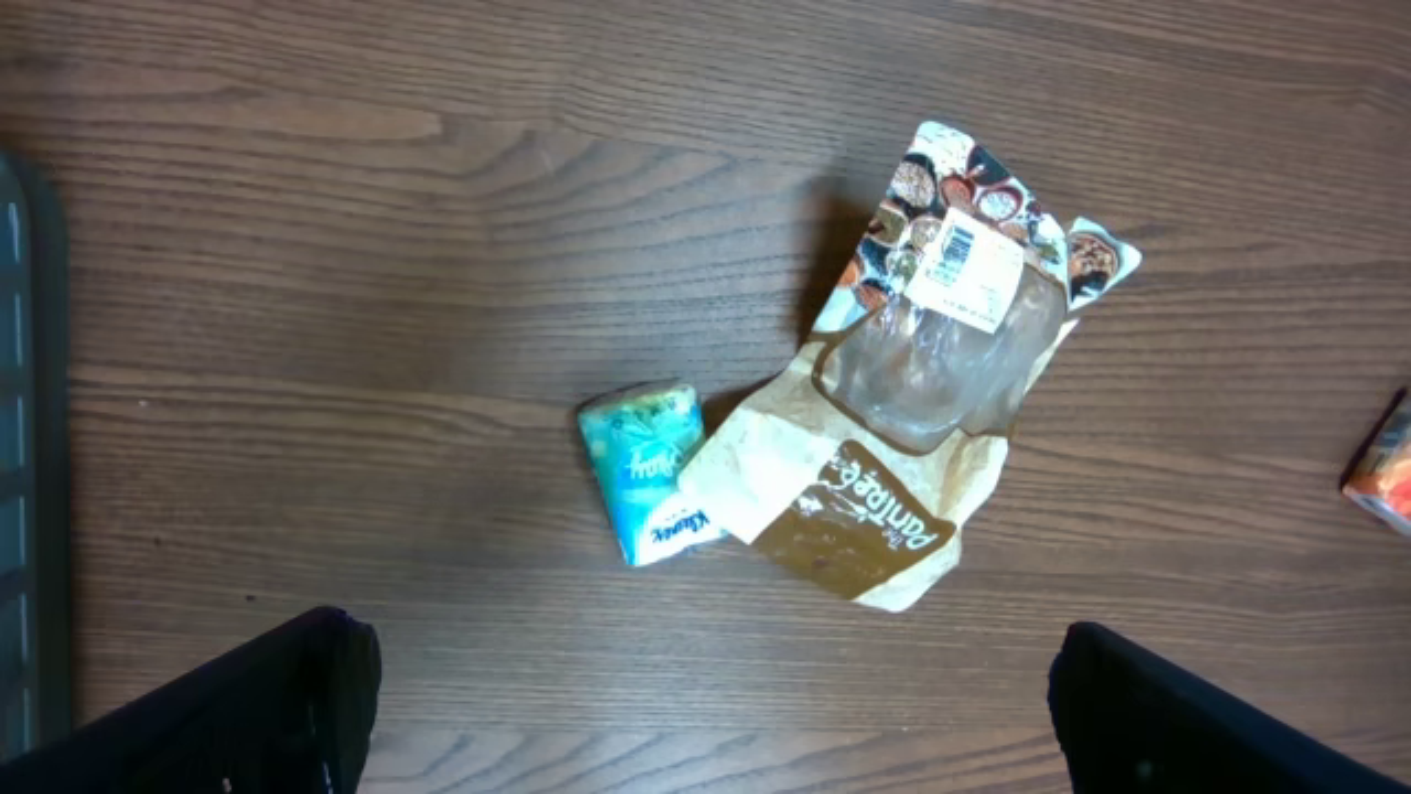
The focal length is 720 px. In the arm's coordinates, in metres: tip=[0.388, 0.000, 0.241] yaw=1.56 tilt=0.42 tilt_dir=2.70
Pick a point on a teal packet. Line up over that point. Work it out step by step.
Teal packet: pixel (640, 422)
Where the gripper would land: (612, 440)
Gap right in the picture ≈ 0.013 m
Gap up in the picture ≈ 0.008 m
Picture right, in the arm's axes = (cos(yaw), sin(yaw)) = (cos(1.56), sin(1.56)) = (0.011, 1.000)
Picture up, in the arm's axes = (-sin(yaw), cos(yaw)) = (-1.000, 0.011)
Move = gap right × picture right + gap up × picture up = 0.013 × (0.011, 1.000) + 0.008 × (-1.000, 0.011) = (-0.008, 0.013) m
Target = tip + move = (0.388, 0.000) + (-0.008, 0.013) = (0.380, 0.013) m
Length of the move = √((-0.008)² + 0.013²) = 0.015 m
Lined up before the move (within 0.02 m)? 0.015 < 0.02, so yes
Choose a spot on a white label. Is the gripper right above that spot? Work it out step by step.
White label: pixel (962, 285)
Where the gripper would land: (612, 440)
Gap right in the picture ≈ 0.141 m
Gap up in the picture ≈ 0.068 m
Picture right, in the arm's axes = (cos(yaw), sin(yaw)) = (cos(1.56), sin(1.56)) = (0.011, 1.000)
Picture up, in the arm's axes = (-sin(yaw), cos(yaw)) = (-1.000, 0.011)
Move = gap right × picture right + gap up × picture up = 0.141 × (0.011, 1.000) + 0.068 × (-1.000, 0.011) = (-0.066, 0.142) m
Target = tip + move = (0.388, 0.000) + (-0.066, 0.142) = (0.322, 0.142) m
Length of the move = √((-0.066)² + 0.142²) = 0.157 m
Lined up (within 0.02 m)? 0.157 ≥ 0.02, so no
